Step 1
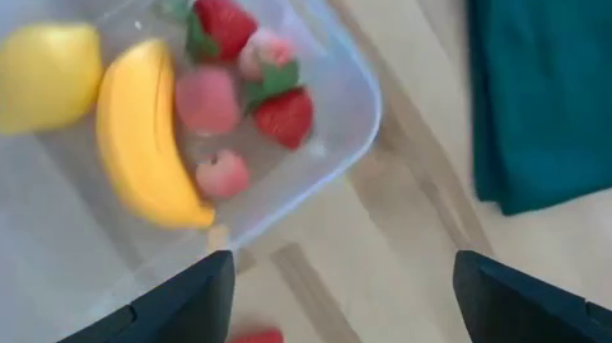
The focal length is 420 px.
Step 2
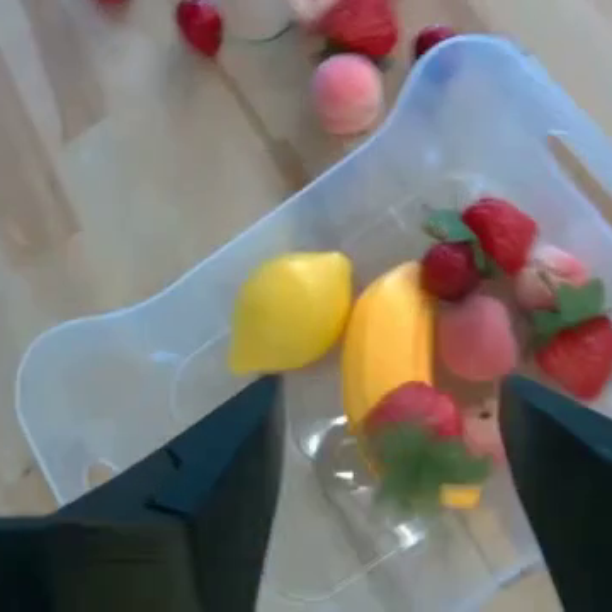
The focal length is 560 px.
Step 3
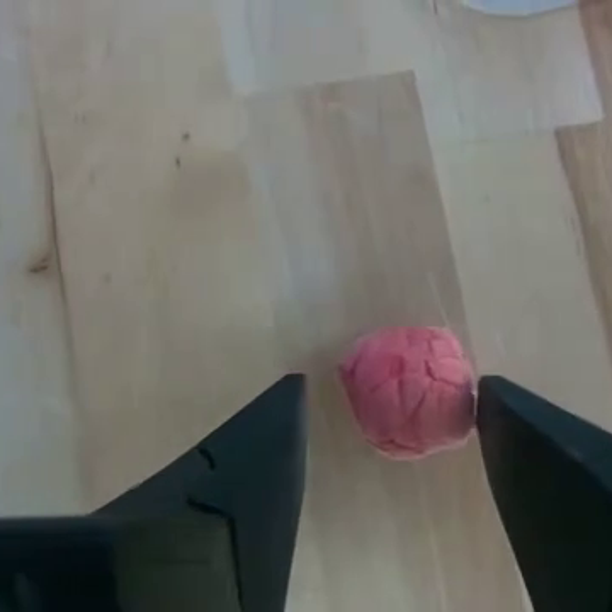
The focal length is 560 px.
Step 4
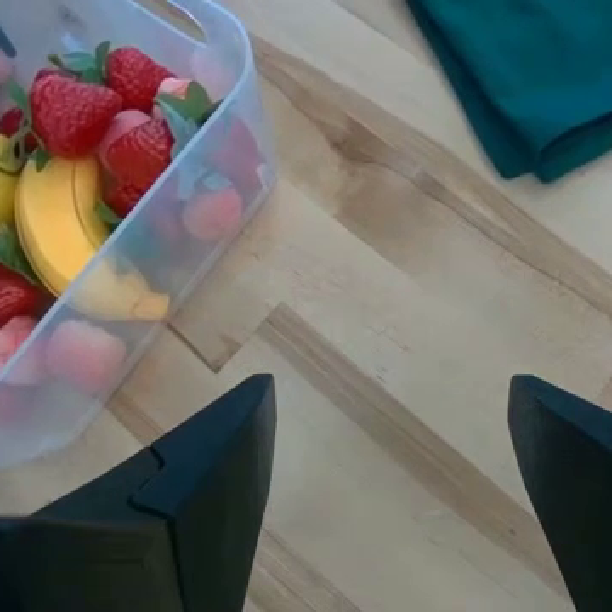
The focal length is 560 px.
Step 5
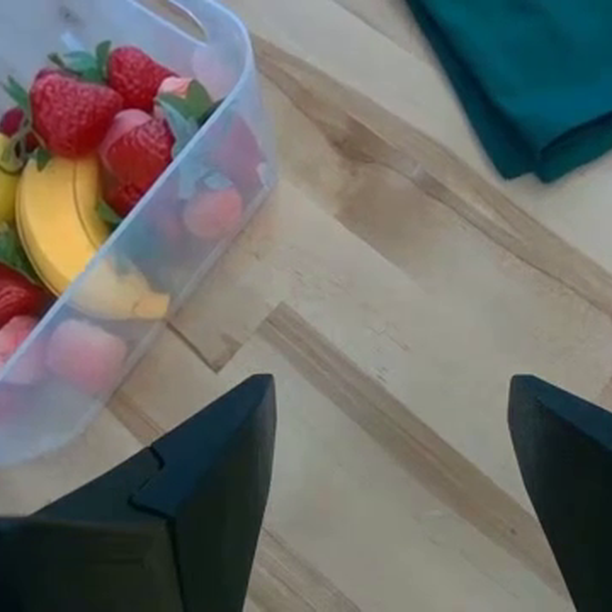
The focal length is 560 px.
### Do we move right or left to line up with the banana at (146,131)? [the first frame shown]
left

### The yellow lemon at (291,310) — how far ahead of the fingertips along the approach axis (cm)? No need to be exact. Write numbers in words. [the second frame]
ten centimetres

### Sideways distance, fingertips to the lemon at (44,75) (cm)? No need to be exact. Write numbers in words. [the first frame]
thirteen centimetres left

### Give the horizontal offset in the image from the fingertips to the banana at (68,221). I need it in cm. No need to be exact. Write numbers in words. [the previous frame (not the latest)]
thirteen centimetres left

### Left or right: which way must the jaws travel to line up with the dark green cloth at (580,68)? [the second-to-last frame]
right

